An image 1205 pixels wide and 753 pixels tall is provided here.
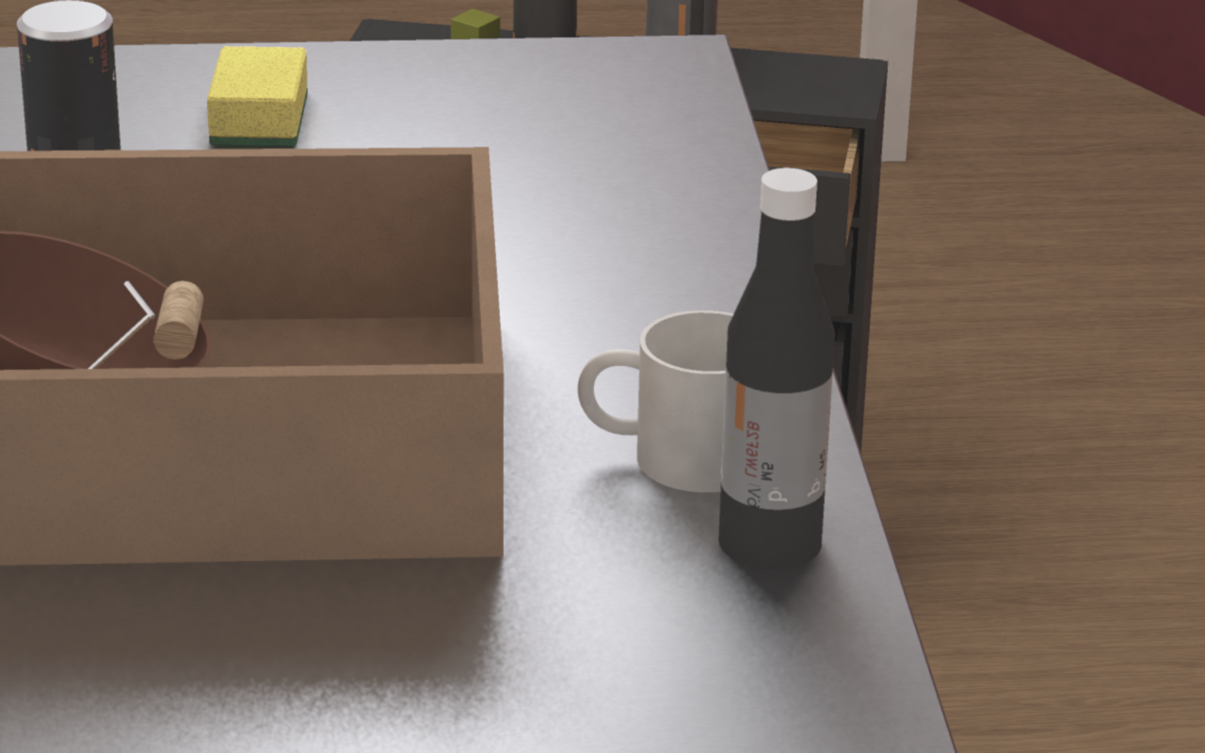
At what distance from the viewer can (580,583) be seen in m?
1.704

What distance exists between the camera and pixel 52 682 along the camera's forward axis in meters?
1.609

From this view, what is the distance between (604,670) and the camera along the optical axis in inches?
64.13

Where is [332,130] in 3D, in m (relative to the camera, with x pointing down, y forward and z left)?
(-0.183, 2.239, 0.200)

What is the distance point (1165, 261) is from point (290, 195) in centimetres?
244.6

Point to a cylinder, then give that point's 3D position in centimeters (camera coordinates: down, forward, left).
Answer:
[178, 320], at (-3.3, 176.2, 24.8)

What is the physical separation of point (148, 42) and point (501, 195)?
2.742 meters

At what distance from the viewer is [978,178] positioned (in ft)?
14.415

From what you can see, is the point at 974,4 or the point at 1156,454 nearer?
the point at 1156,454

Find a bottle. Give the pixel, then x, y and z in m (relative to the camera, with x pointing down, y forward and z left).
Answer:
[778, 390], at (0.008, 1.664, -0.097)

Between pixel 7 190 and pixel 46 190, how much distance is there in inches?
0.98

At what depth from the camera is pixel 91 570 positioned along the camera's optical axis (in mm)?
1706

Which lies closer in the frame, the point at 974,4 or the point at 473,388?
the point at 473,388

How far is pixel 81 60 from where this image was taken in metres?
2.089

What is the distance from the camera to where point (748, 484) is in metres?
1.698

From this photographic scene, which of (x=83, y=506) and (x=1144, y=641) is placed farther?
(x=1144, y=641)

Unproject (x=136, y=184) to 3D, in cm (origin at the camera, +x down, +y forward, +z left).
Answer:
(-12.2, 191.7, 29.6)

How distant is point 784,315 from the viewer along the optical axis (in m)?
1.650

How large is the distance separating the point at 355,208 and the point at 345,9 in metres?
3.033
